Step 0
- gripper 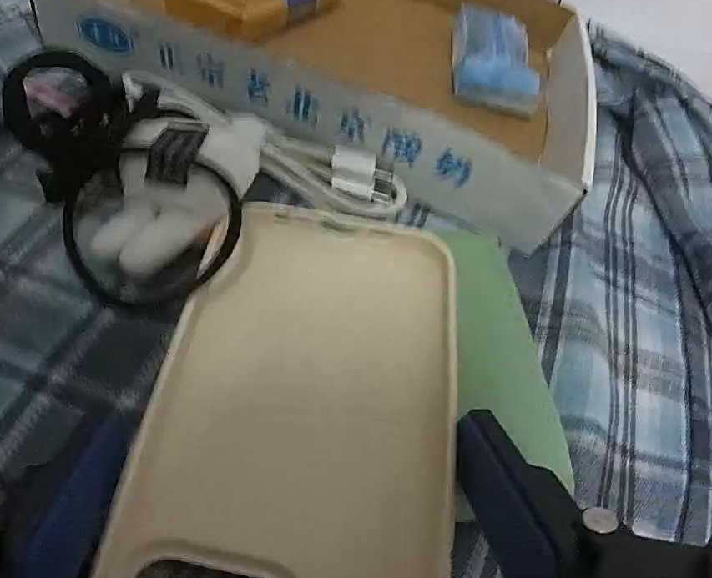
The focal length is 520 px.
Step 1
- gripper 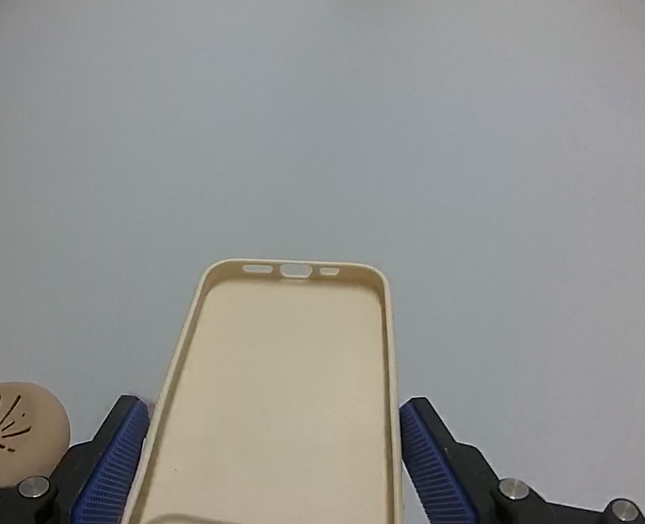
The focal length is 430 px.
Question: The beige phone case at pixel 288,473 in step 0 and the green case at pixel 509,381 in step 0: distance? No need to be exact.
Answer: Estimated: 7 centimetres.

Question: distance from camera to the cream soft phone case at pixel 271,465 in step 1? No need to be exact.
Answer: Depth: 11 centimetres.

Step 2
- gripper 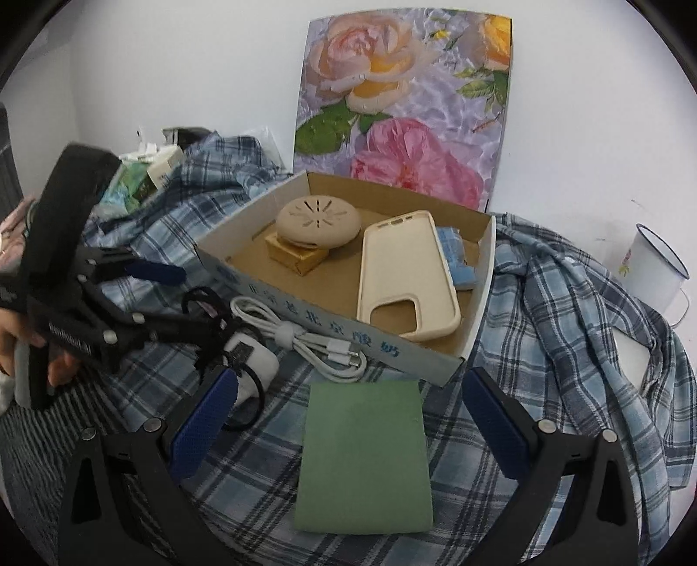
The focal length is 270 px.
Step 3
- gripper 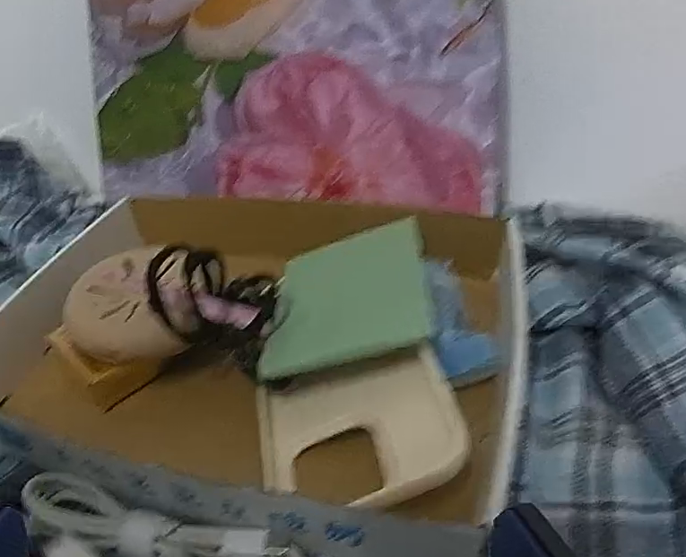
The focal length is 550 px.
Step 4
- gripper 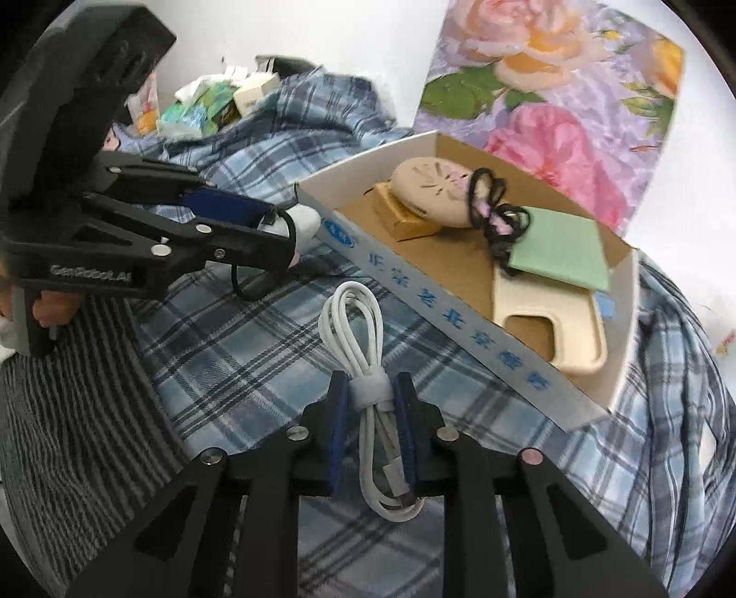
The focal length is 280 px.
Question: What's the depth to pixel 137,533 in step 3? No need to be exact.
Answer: Around 16 centimetres.

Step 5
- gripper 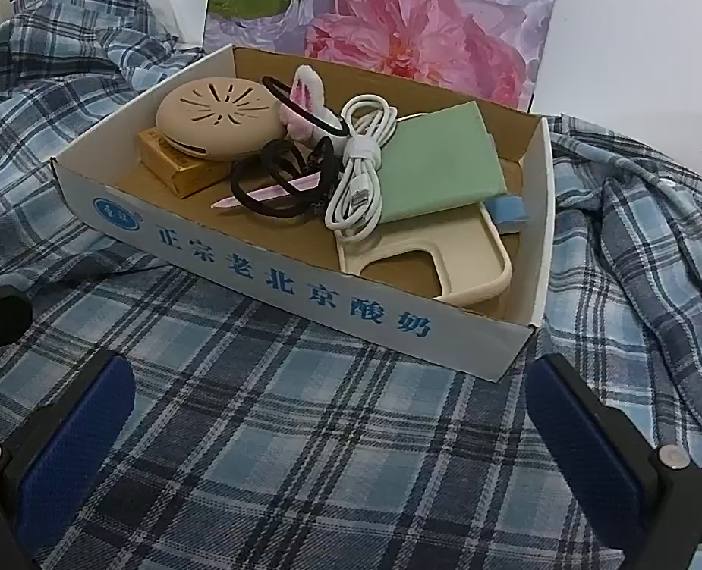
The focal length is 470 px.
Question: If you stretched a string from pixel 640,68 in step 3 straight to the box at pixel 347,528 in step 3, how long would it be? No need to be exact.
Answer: It's about 35 centimetres.

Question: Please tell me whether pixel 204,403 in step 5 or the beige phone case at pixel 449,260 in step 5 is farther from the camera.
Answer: I'd go with the beige phone case at pixel 449,260 in step 5.

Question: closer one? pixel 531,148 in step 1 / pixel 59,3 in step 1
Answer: Pixel 531,148 in step 1 is in front.

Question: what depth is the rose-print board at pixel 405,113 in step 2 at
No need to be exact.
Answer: The depth is 27 centimetres.

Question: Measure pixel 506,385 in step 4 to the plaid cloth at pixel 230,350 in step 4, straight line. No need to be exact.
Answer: About 16 centimetres, straight-line.

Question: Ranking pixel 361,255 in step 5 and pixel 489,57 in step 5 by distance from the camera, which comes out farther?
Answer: Pixel 489,57 in step 5, by depth.

